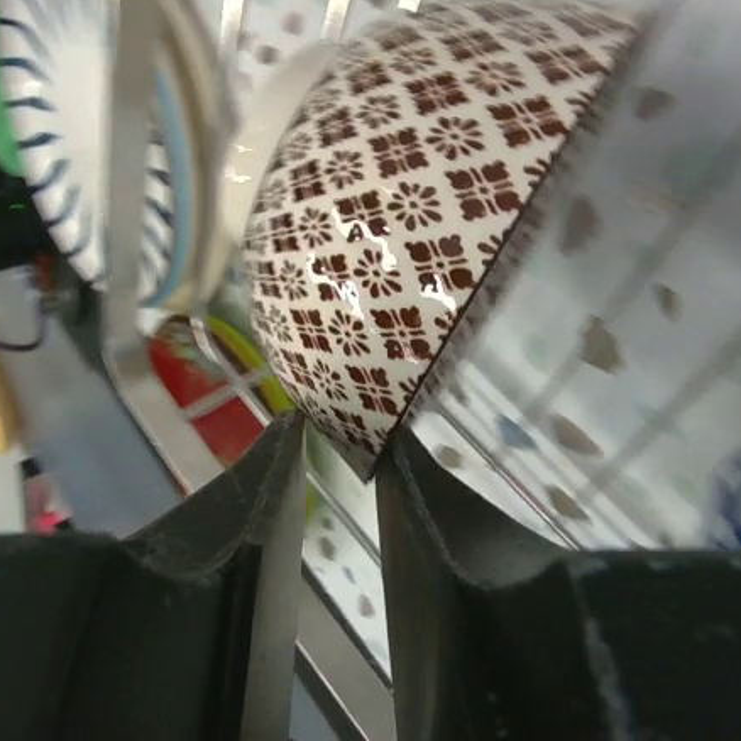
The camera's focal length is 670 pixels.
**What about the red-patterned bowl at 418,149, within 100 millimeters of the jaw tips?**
yep

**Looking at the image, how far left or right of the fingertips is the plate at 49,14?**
left: 166 millimeters

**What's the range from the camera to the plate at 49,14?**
370 millimeters

